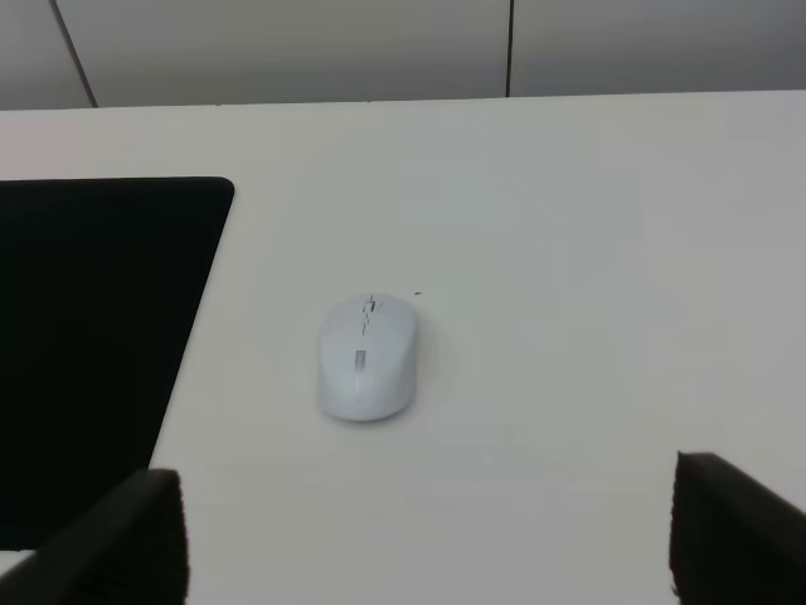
Distance from the end of the fingers to the mouse at column 367, row 357, please. -> 33 cm
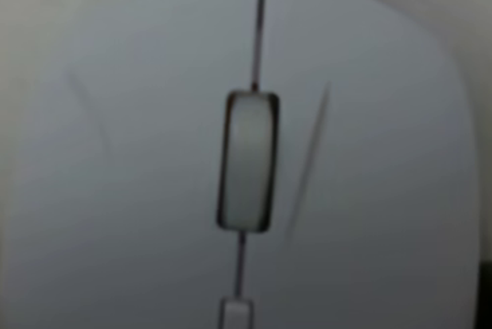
Distance from the end of the fingers to the small white oval wireless mouse at column 240, row 210, please. -> 3 cm
